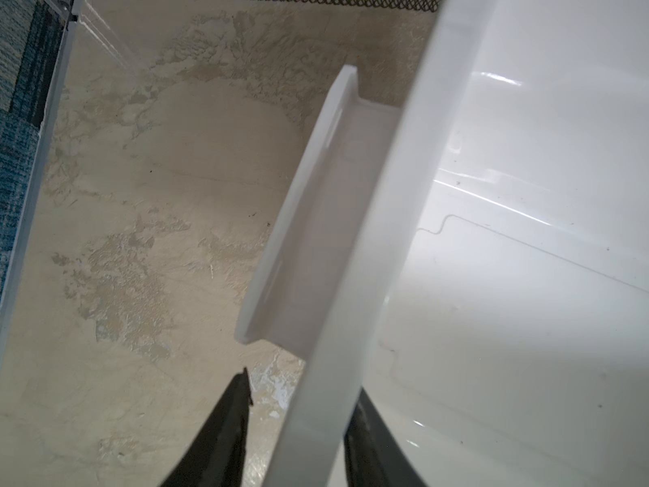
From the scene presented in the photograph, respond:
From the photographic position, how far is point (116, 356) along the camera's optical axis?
0.226m

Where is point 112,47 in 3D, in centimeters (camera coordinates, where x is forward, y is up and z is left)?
(25.8, 19.3, 22.3)

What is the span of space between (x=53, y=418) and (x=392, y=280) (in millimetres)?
326

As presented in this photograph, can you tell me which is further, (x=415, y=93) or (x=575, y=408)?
(x=575, y=408)

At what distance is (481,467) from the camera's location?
0.222 metres

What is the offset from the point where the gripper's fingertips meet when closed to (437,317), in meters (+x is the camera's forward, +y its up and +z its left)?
(0.134, -0.007, -0.099)

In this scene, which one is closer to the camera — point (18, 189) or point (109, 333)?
point (109, 333)

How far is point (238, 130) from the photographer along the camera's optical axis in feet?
0.823

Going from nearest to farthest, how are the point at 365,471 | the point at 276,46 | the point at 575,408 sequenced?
the point at 365,471 → the point at 575,408 → the point at 276,46

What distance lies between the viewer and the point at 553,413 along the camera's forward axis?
224 millimetres

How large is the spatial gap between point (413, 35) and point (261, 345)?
0.304m

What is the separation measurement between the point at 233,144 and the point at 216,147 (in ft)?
0.053

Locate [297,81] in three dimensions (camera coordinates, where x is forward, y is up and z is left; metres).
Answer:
(0.258, 0.146, 0.027)

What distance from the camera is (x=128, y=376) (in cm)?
22.5

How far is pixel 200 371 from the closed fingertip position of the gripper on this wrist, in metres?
0.172

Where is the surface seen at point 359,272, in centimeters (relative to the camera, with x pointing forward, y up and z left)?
(6.8, -0.6, -0.8)

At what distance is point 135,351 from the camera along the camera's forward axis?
227 millimetres

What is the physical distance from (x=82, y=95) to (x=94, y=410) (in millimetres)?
285

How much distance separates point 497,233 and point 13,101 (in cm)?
50.2

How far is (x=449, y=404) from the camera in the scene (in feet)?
0.736

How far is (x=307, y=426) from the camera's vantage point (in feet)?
0.214

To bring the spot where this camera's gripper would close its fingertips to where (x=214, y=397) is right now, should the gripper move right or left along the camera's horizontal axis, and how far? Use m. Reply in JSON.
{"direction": "left", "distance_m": 0.082}

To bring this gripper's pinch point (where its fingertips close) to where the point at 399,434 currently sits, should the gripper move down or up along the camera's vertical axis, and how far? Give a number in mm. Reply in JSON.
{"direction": "down", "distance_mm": 91}

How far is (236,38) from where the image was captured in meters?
0.262

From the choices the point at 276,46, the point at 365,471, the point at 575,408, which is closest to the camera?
the point at 365,471

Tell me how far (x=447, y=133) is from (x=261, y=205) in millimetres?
194

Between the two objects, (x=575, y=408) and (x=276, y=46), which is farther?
(x=276, y=46)
